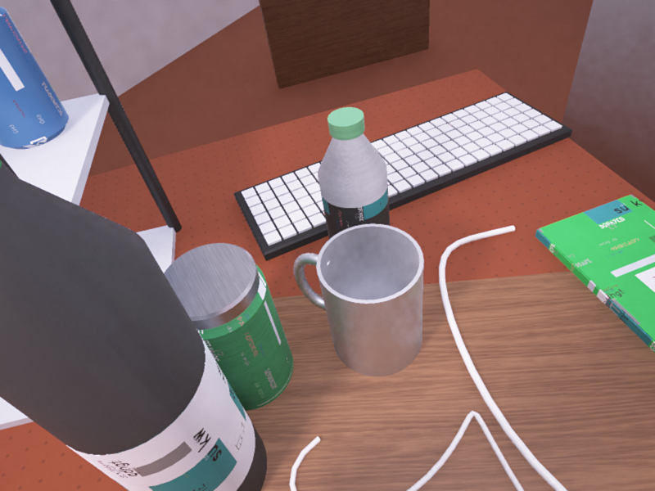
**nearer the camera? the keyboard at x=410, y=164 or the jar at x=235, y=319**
The jar is closer.

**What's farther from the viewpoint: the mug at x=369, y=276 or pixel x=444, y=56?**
It would be pixel x=444, y=56.

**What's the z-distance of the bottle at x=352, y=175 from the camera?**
Roughly 39.3 centimeters from the viewpoint.

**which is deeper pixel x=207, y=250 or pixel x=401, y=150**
Pixel x=401, y=150 is deeper.

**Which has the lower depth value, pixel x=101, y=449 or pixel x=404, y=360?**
That's pixel x=101, y=449.

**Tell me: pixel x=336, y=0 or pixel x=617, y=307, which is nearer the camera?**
Pixel x=617, y=307 is closest.

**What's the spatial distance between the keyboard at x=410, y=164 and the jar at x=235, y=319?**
I'd say 35.5 centimeters.

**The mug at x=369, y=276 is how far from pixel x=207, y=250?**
Around 15.8 centimeters.

